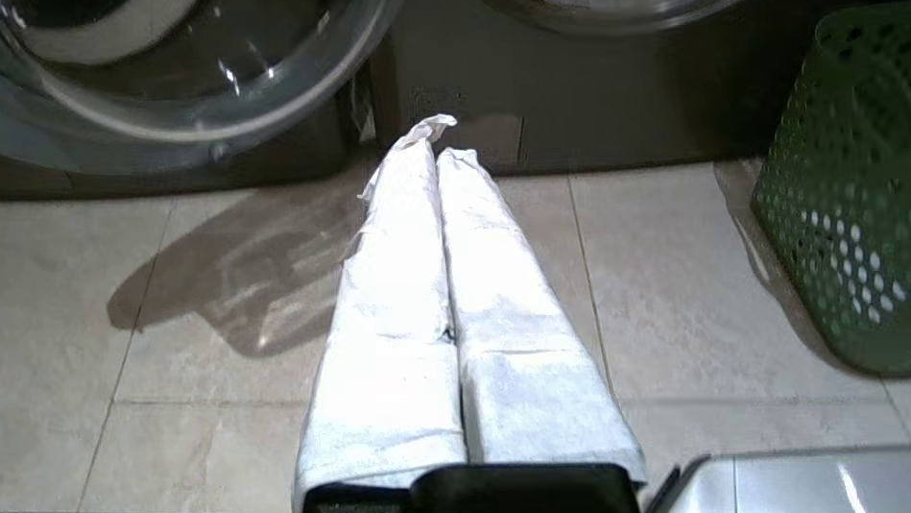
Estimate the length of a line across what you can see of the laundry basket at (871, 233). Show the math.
True size: about 45.3 cm
Edges: (871, 7), (871, 371)
Size in the image = 371 - 7 = 364 px
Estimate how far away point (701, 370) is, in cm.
81.5
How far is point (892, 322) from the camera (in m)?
0.697
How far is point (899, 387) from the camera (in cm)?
77.6
